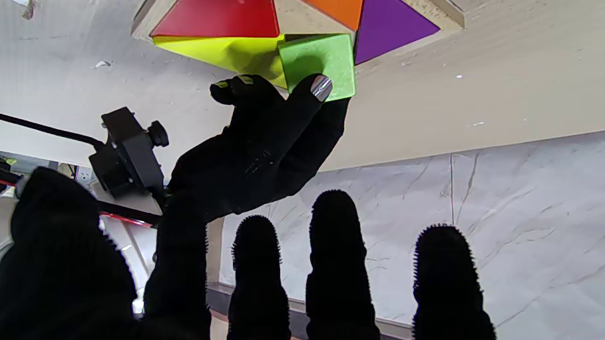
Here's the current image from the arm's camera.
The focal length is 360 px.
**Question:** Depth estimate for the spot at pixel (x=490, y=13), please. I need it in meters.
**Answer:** Maybe 0.241 m.

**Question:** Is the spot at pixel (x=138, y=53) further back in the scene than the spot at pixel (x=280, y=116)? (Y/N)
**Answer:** Y

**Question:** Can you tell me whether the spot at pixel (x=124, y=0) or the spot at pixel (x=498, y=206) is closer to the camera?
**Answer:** The spot at pixel (x=124, y=0) sits closer.

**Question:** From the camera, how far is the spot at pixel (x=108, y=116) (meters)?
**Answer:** It's 0.209 m away.

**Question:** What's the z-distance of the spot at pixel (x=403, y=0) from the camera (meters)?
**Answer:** I'd say 0.211 m.

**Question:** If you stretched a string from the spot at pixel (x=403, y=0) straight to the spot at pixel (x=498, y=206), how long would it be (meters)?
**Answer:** ~0.439 m

